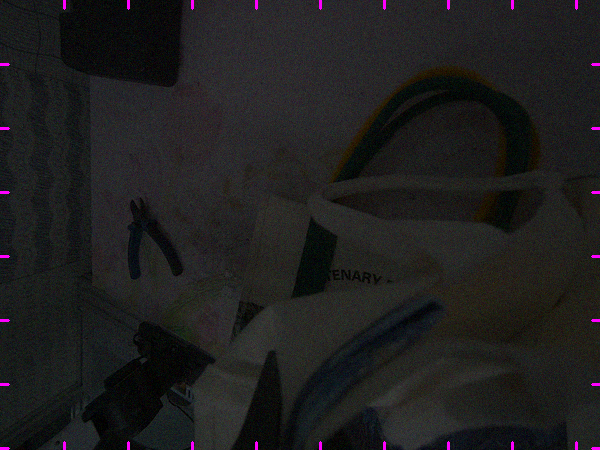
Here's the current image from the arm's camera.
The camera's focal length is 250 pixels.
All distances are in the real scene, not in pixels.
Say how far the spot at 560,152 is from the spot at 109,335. approximately 32 inches
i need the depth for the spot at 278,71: approximately 13 inches
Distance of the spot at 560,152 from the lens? approximately 10 inches
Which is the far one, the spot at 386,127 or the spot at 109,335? the spot at 109,335
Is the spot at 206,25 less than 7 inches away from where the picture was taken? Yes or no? no
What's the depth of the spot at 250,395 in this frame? approximately 4 inches
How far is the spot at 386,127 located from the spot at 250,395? approximately 11 inches
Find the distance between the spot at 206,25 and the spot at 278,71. approximately 5 inches
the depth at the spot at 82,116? approximately 19 inches
